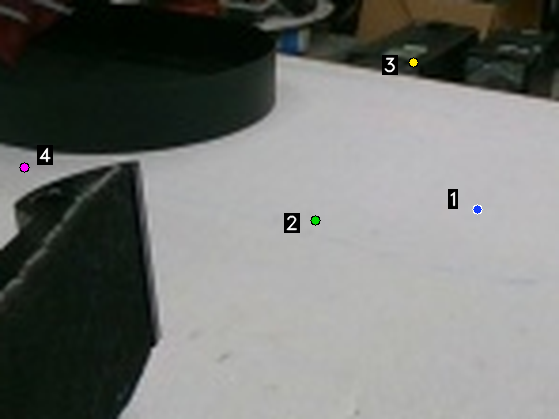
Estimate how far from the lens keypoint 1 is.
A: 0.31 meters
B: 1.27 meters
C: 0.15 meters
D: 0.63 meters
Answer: A
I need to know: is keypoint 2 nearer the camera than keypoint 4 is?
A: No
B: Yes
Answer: B
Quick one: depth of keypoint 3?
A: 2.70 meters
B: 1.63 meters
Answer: B
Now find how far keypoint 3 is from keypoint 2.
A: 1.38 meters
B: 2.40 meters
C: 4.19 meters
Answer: A
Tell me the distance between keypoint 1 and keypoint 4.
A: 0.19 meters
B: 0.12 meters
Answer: A
